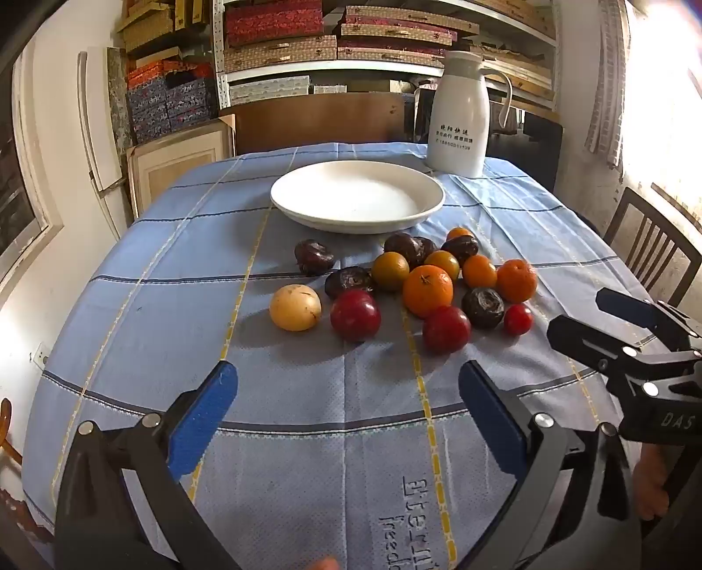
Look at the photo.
Looking at the pale yellow fruit at pixel (295, 307), would the empty white plate at pixel (358, 195) have to come closer to the camera or go farther from it to end up there? closer
In the wrist camera image, does the pale yellow fruit at pixel (295, 307) need to be moved right or left to be at the white thermos jug at pixel (459, 116)? right
If someone dragged the pale yellow fruit at pixel (295, 307) to the white thermos jug at pixel (459, 116), would that drag bring the object closer to the camera or farther from it? farther
Robot gripper fingers open to 2 cm: is the pale yellow fruit at pixel (295, 307) too wide to fit between them? Reply YES or NO. YES
The pale yellow fruit at pixel (295, 307) remains still. In the picture, must the white thermos jug at pixel (459, 116) travel down or up to get to it? down
